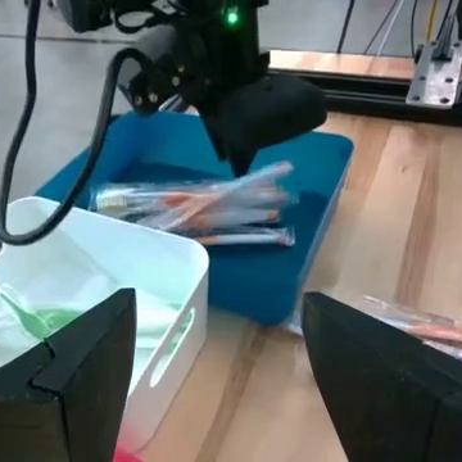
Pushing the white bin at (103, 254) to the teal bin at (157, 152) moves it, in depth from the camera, farther
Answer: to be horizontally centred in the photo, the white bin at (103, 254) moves right.
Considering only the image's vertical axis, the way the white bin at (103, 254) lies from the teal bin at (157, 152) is down.
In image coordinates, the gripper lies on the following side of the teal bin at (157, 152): right.
